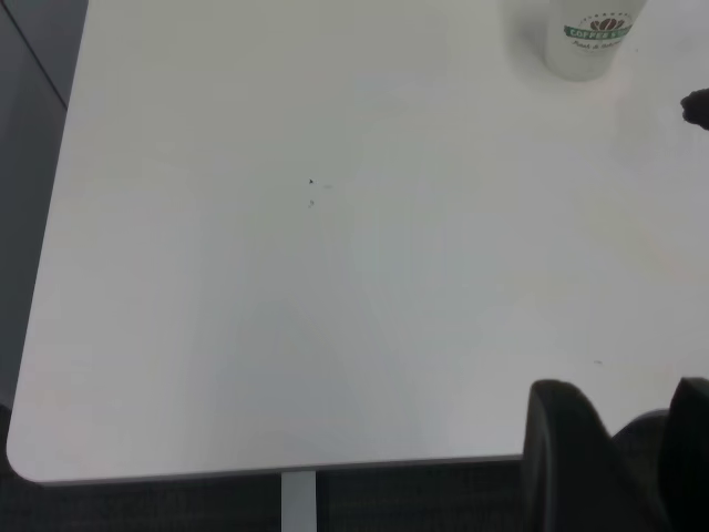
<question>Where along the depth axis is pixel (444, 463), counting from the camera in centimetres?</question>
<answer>approximately 46.2 cm</answer>
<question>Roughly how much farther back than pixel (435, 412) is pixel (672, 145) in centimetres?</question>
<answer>approximately 9.7 cm</answer>
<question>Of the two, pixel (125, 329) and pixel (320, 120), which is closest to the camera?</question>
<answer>pixel (125, 329)</answer>
